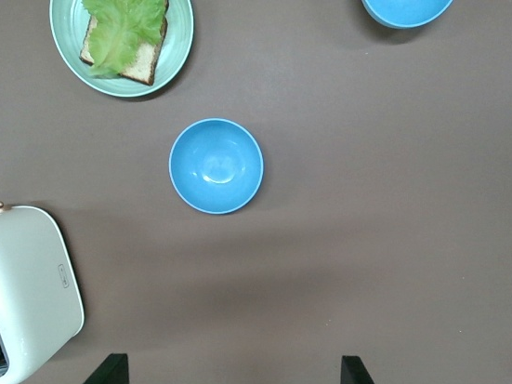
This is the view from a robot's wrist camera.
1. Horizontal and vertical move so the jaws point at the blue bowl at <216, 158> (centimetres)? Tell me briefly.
Translate 5.6 cm left and 13.2 cm up.
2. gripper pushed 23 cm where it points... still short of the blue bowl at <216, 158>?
yes
